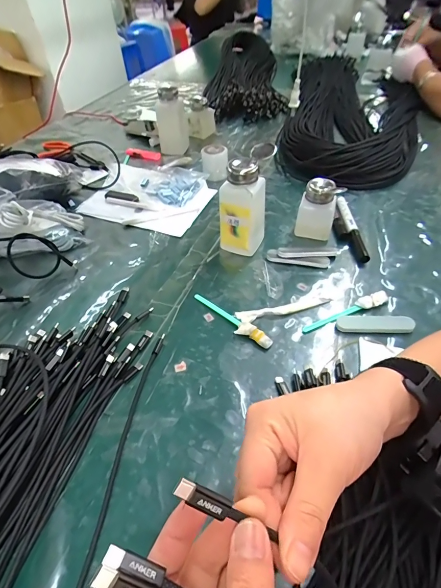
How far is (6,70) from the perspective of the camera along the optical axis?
155.9 centimetres

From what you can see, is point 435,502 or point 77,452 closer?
point 435,502

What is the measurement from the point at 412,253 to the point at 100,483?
48.4cm

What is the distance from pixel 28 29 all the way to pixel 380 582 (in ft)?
7.558

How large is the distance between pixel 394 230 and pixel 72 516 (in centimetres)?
54.8

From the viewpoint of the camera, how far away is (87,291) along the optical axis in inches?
17.86

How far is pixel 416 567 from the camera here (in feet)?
0.740

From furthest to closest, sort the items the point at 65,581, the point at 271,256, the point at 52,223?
the point at 52,223
the point at 271,256
the point at 65,581

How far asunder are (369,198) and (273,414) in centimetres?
52.8

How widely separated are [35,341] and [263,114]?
805 mm

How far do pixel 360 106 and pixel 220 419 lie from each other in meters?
1.009

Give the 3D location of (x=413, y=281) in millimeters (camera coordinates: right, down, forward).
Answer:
(257, -17, 439)

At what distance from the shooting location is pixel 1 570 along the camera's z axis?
23.8 centimetres

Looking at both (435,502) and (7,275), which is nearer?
(435,502)

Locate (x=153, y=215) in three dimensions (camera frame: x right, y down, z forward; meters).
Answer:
(-0.114, -0.133, 0.563)

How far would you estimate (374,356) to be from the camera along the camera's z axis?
36.5 centimetres

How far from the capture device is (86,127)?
896mm

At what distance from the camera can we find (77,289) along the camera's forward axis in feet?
1.492

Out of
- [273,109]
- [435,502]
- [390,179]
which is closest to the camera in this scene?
[435,502]

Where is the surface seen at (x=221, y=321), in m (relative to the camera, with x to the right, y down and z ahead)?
(0.001, 0.033, 0.402)

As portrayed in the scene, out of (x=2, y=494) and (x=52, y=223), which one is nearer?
(x=2, y=494)

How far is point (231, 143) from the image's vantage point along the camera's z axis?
0.768 meters

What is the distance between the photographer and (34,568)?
24.9 centimetres
